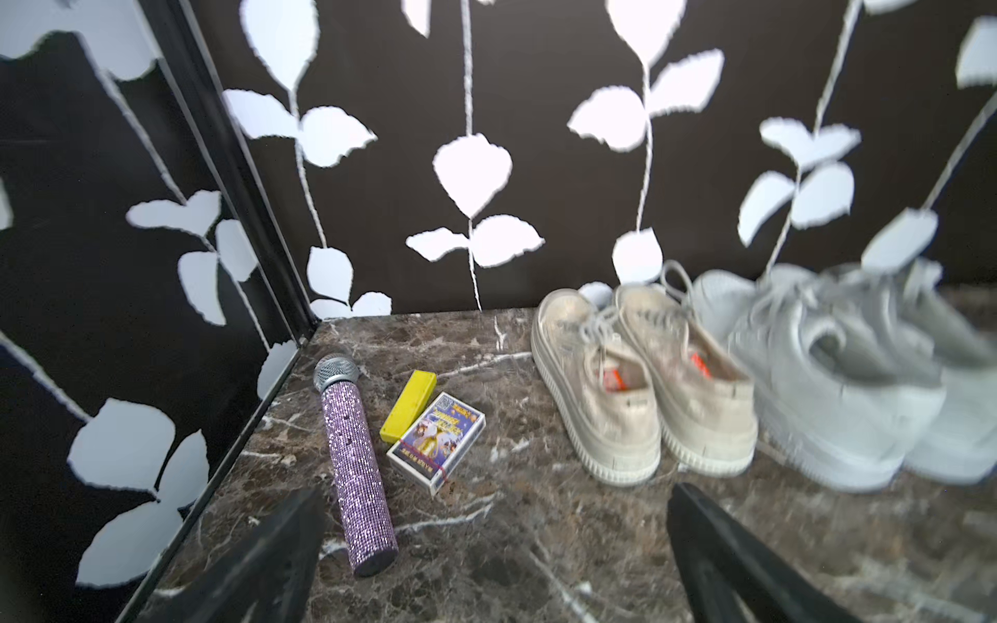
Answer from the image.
the shoe @ <593, 373> from gripper fingertips ... 0.265 metres.
TCP lateral offset to the yellow block ... 0.082 metres to the left.
the purple rhinestone microphone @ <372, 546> relative to gripper ... 0.090 metres to the left / 0.190 metres down / 0.098 metres forward.
TCP approach distance the yellow block ... 0.272 metres.
